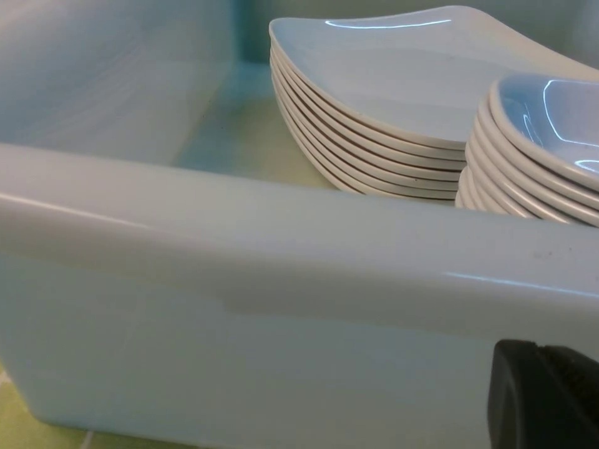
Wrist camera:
(1) Distance from camera to pixel (288, 168): does it exceed 1 meter? Reply YES or NO.
Solution: NO.
(2) does pixel (455, 313) sit further than 0.2 meters away from the lens
Reply YES or NO.
Solution: NO.
(3) How far from pixel (449, 362) is pixel (455, 313)? Answer in a sentence.
Solution: A string stretched from pixel (455, 313) to pixel (449, 362) would measure 0.046 meters.
(4) camera to pixel (329, 395) distance pls
Answer in a sentence.
Solution: The distance between the lens and pixel (329, 395) is 0.171 meters.
(5) what is distance between pixel (329, 395) and pixel (68, 231)
Answer in a sentence.
Solution: The direct distance between pixel (329, 395) and pixel (68, 231) works out to 0.094 meters.
(6) Report the depth value at pixel (526, 91). Answer in a sentence.
Solution: In this image, the depth of pixel (526, 91) is roughly 0.261 meters.
(7) distance from camera to pixel (68, 231)? Answer in a sentence.
Solution: Pixel (68, 231) has a depth from the camera of 0.115 meters.
